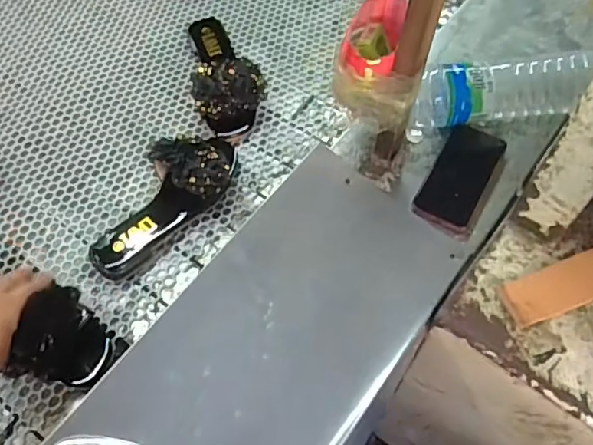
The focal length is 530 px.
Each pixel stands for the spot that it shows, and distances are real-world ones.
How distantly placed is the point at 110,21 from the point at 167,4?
10.3 centimetres

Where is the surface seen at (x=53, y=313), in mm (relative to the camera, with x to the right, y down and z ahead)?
(-277, 104, 609)

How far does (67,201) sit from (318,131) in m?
0.374

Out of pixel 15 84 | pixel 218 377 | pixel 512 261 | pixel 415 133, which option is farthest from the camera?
pixel 15 84

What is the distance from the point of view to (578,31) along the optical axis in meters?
0.872

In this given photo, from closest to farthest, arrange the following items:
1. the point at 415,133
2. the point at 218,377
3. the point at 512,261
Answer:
1. the point at 218,377
2. the point at 512,261
3. the point at 415,133

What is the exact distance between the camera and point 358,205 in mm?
697

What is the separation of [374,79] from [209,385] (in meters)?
0.386

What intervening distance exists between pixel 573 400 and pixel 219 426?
1.238ft

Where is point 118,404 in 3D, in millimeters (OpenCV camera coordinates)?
(-185, 189, 554)

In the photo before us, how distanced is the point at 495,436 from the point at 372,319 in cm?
29.8

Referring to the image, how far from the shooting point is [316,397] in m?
0.578

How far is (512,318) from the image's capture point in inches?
24.18

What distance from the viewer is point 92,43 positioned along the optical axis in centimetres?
90.8

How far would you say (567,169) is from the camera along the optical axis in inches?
22.18

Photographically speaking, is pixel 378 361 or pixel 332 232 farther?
pixel 332 232

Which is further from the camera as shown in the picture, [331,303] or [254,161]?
[254,161]

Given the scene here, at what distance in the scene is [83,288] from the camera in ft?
2.221

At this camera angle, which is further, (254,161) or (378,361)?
(254,161)

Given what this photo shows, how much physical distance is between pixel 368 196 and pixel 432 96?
6.68 inches

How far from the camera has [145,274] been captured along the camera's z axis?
0.685m

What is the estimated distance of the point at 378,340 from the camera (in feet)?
2.016

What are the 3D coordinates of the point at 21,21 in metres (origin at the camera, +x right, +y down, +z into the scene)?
(-0.480, -0.350, 0.931)
